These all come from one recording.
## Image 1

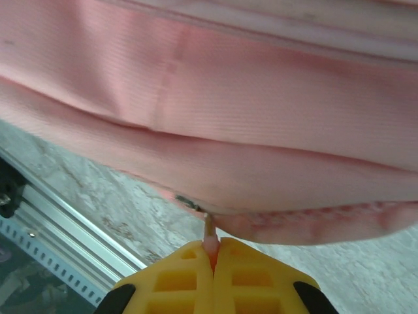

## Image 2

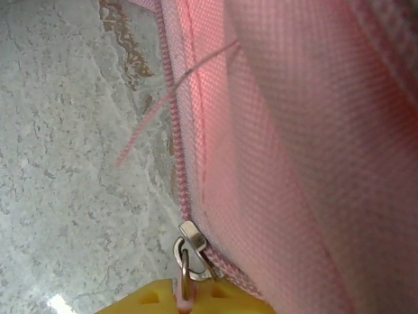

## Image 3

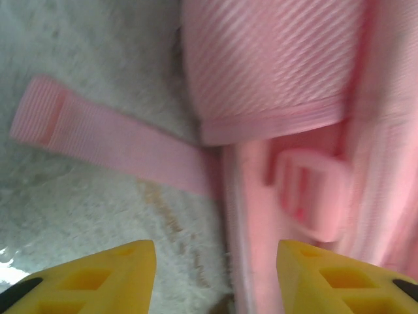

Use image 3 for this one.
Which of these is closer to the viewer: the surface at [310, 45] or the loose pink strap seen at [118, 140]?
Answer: surface at [310, 45]
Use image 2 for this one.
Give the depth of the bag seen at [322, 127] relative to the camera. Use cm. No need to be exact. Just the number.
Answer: 7
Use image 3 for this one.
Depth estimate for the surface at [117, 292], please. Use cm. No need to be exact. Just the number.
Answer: 6
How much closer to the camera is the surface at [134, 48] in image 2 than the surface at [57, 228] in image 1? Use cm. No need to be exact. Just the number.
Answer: 15
